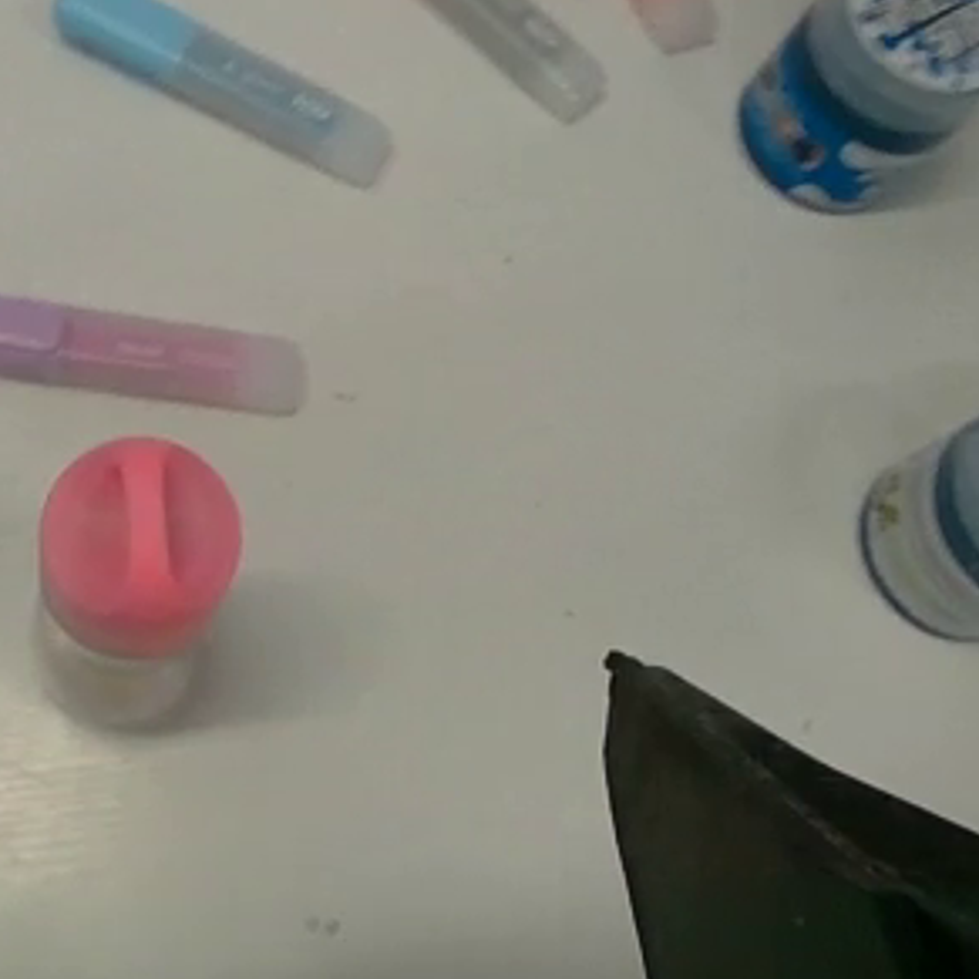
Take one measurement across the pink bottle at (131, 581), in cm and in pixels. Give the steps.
Actual size ≈ 3.8 cm
Edges: (43, 579), (231, 585)
Apparent size = √((231 - 43)² + (585 - 579)²) = 188 px
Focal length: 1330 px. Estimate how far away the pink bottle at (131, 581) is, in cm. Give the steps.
Depth = focal length · actual size / apparent size = 1330 · 3.8 / 188 = 26.9 cm
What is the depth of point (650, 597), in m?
0.415
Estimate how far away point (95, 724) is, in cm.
37.8
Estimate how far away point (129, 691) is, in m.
0.334
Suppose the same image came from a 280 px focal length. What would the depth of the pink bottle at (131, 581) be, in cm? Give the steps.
Depth = focal length · actual size / apparent size = 280 · 3.8 / 188 = 5.7 cm
